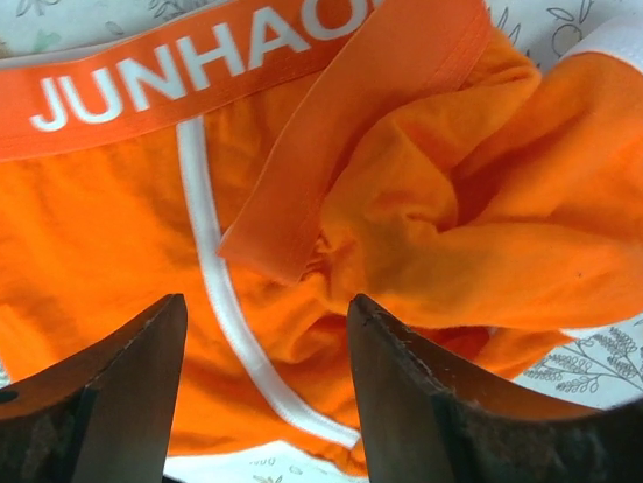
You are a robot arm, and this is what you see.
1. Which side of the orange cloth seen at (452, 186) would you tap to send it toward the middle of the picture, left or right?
Right
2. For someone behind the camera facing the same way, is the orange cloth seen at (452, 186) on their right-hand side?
Yes
